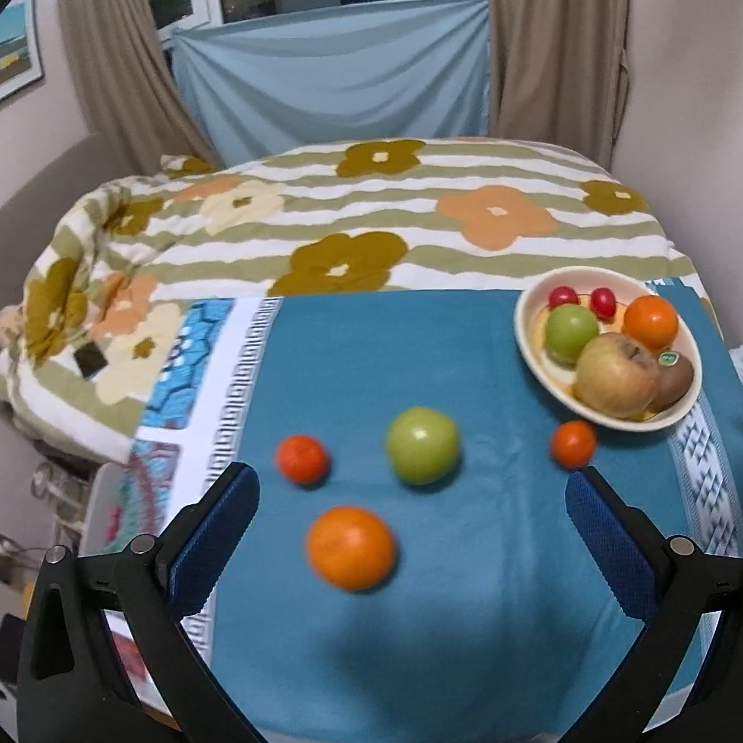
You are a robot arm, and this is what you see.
Reading the image from its left edge, does the small tangerine at pixel x=302, y=459 come later than the green apple? No.
If the aim is to nudge the green apple so it ends up further from the small tangerine at pixel x=302, y=459, should the gripper contact the green apple on its right or left side from the camera's perspective? Left.
